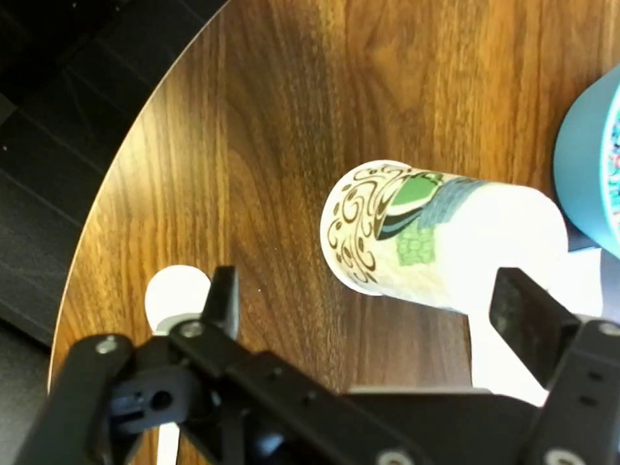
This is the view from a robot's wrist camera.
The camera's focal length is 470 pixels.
Depth of point (113,259) from the viewer?
26 cm
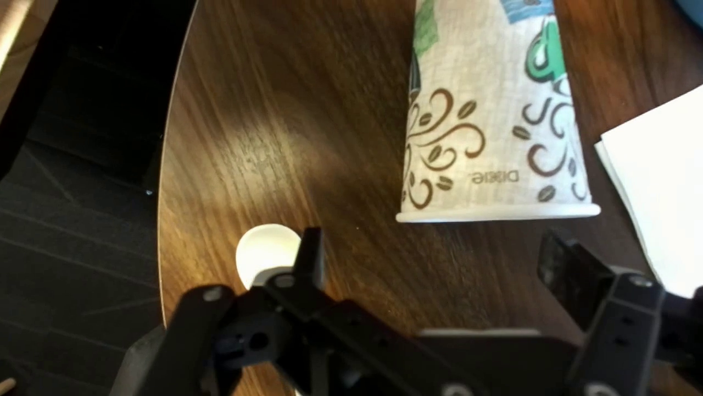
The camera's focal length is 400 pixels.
Depth of point (275,52) from the viewer?
22 cm
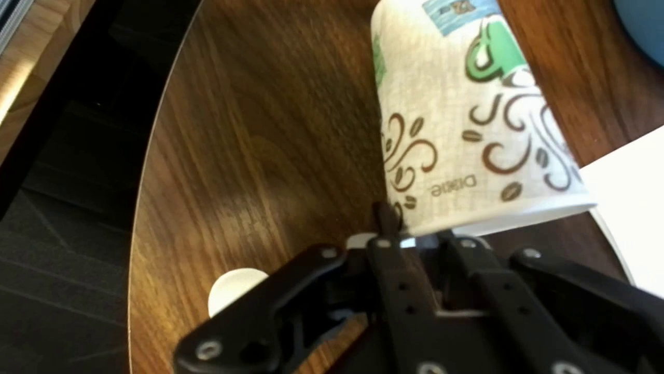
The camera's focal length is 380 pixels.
Depth of point (61,123) from the viewer?
119 cm
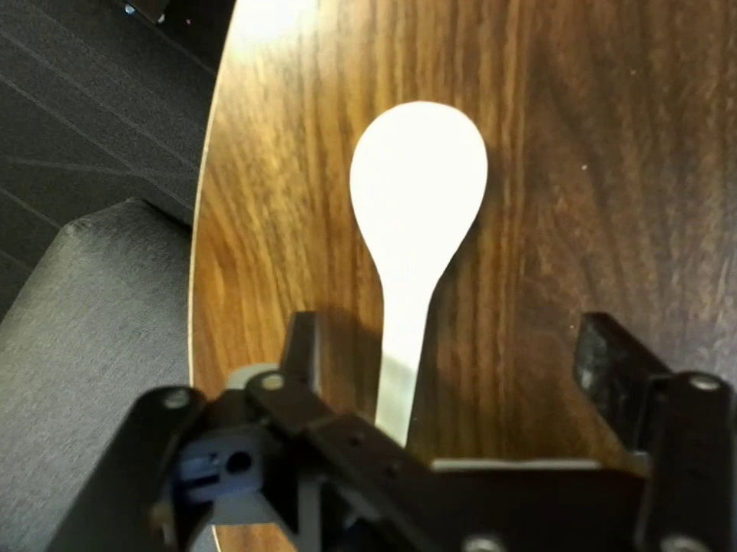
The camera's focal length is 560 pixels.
Depth of point (183,232) from the viewer?
111 cm
